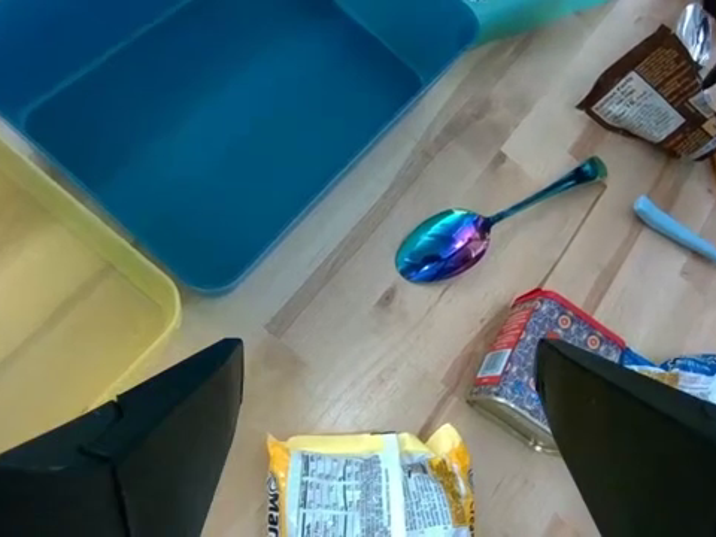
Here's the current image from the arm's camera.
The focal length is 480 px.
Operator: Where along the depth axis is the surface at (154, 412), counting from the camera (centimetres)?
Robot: 6.9 centimetres.
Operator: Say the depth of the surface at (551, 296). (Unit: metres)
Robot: Close to 0.299 metres.
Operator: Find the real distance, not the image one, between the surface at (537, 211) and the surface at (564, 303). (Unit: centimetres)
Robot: It's about 9.6 centimetres.
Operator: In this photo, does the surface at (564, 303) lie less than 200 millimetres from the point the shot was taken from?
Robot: Nope
